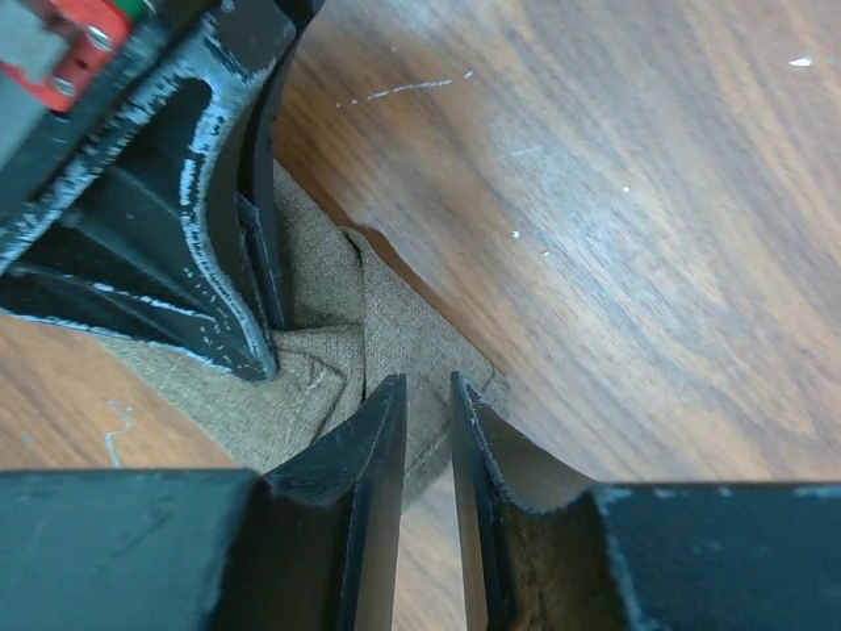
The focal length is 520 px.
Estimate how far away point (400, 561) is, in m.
0.204
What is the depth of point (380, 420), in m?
0.107
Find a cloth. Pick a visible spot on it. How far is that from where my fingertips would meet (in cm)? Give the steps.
Where the fingertips would meet: at (426, 386), depth ≈ 14.9 cm
Cloth: at (365, 329), depth ≈ 16.7 cm
Ahead = object depth - fingertip depth = 16.7 - 14.9 = 1.8 cm
Right of the fingertips ≈ -2.0 cm
Down from the fingertips ≈ -1.6 cm
Distance = √(ahead² + right² + down²) = √(1.8² + (-2.0)² + (-1.6)²) = 3.1 cm
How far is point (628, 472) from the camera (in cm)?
18.8
